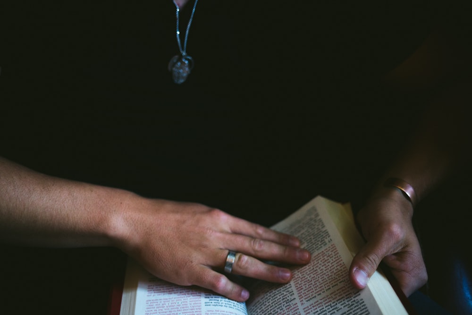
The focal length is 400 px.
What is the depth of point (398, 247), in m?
0.349
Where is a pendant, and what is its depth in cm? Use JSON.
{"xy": [181, 67], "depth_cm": 40.7}
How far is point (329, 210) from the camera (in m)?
0.396
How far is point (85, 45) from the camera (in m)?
0.396
